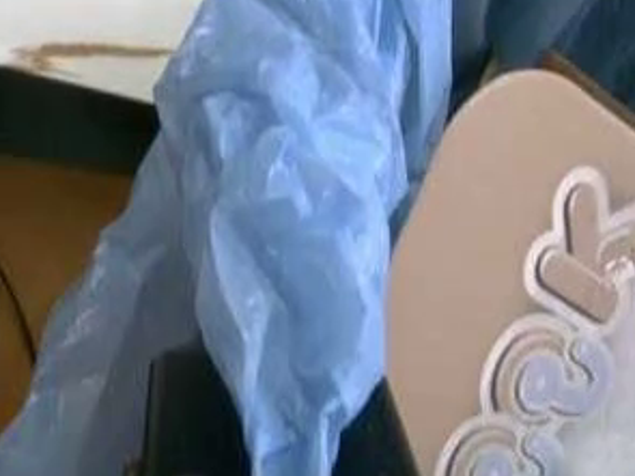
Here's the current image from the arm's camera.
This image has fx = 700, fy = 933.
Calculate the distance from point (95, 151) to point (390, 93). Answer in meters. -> 0.159 m
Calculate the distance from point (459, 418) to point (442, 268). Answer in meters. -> 0.020 m
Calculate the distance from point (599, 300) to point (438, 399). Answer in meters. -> 0.029 m
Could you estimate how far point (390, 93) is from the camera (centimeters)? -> 10.6 cm
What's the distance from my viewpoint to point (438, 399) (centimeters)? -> 12.2 cm
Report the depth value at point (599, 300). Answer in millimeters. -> 124 mm
